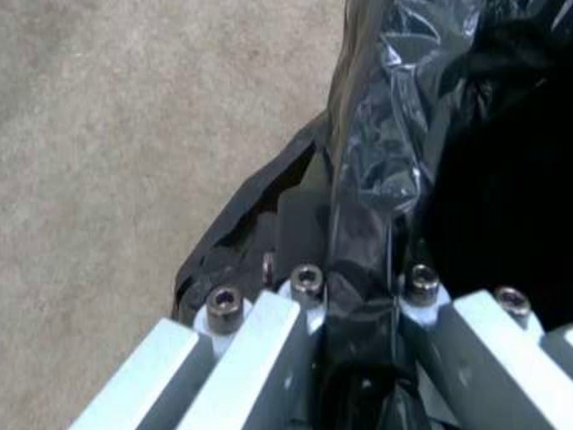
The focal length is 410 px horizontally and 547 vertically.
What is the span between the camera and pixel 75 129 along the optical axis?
51.2cm

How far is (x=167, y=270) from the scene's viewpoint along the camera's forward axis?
18.24 inches

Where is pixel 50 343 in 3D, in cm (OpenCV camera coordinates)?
(-23.7, 9.7, 42.6)

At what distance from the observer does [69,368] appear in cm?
41.9

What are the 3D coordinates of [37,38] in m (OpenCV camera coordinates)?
(-0.336, -0.180, 0.552)

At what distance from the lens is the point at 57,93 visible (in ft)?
1.725

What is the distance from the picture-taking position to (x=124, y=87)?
21.31 inches

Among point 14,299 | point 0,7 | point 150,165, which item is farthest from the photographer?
point 0,7

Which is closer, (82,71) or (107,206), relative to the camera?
(107,206)

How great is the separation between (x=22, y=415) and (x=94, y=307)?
9.3 cm

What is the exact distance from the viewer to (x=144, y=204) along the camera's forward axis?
0.488 meters

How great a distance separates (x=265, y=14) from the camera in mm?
613

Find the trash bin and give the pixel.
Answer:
[402,99]

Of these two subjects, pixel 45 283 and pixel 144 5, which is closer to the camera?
pixel 45 283

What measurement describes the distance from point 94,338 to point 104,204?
117 millimetres

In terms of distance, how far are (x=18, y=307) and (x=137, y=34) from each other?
30.5cm

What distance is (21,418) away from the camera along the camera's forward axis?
0.401 metres

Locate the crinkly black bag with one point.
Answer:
[392,156]

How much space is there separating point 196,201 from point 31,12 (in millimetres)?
326
